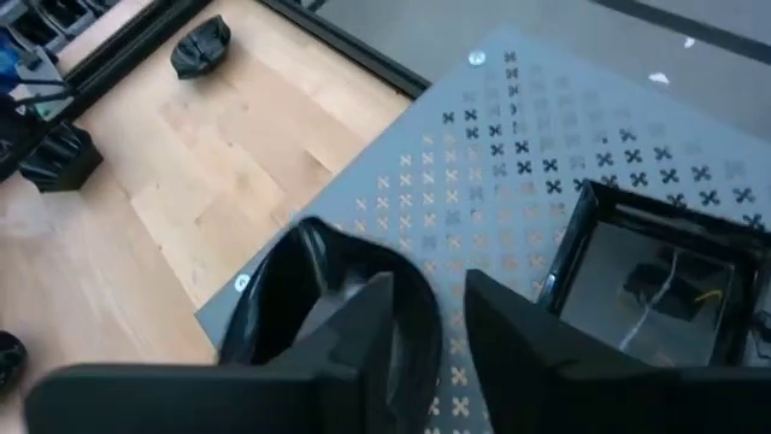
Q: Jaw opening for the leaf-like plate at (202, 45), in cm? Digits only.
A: 8.4
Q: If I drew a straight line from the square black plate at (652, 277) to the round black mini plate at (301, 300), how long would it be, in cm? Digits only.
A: 12.6
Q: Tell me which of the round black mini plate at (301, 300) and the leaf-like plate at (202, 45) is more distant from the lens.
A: leaf-like plate
